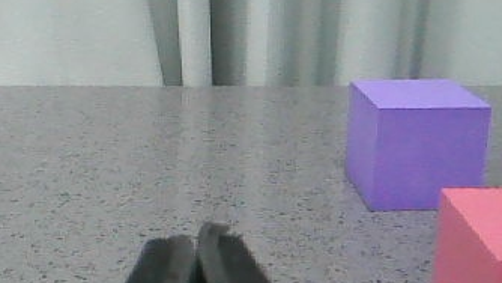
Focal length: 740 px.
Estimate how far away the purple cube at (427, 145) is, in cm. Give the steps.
Physical size ~ 8.0 cm
Edges: (347, 145), (486, 145)
Apparent size = 486 - 347 = 139 px
Distance from the camera = focal length * physical size / apparent size = 740 * 8.0 / 139 = 42.6 cm
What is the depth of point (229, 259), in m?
0.11
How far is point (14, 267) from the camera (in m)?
0.35
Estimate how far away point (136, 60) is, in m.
0.67
